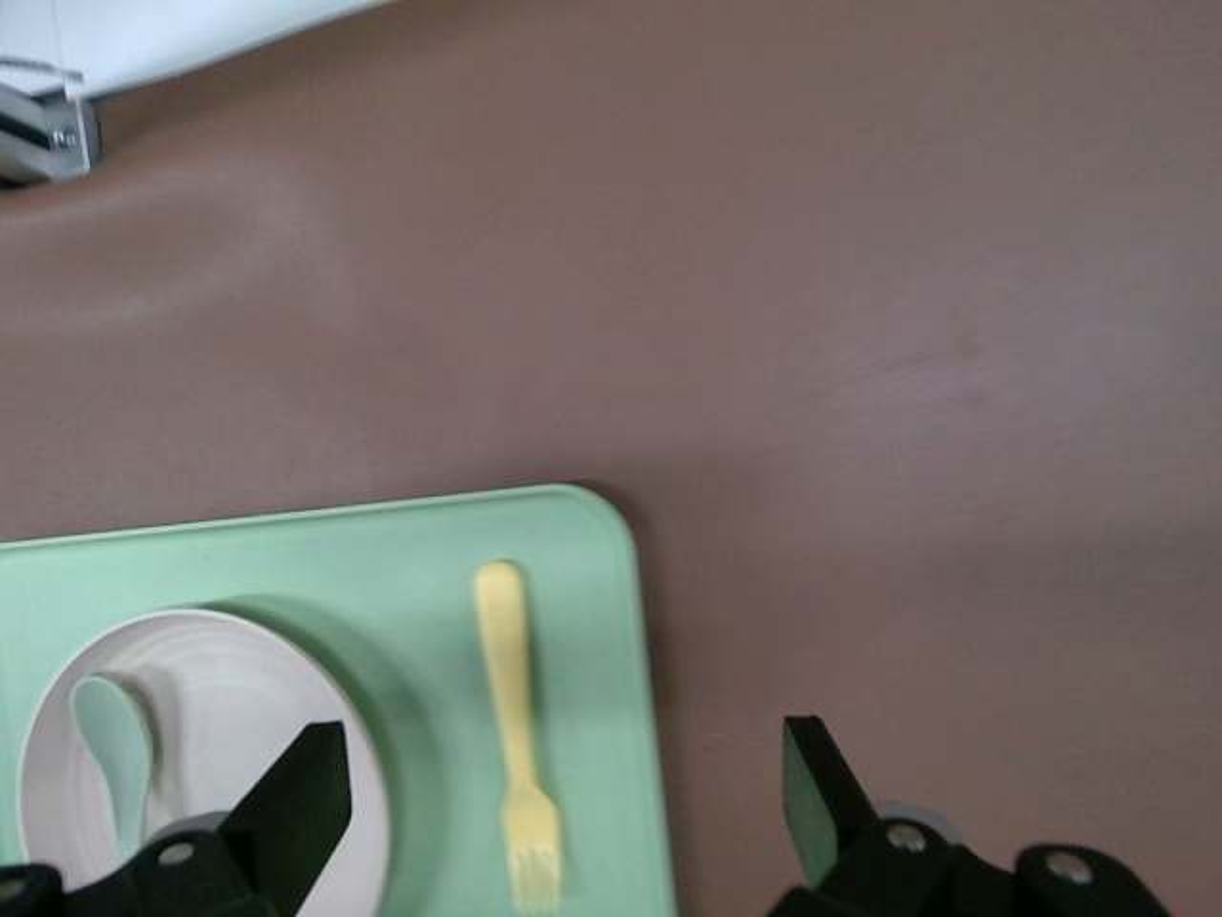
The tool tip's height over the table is 16.9 cm.
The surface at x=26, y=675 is 0.0 cm above the table.
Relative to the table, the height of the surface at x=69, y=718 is 1.7 cm.
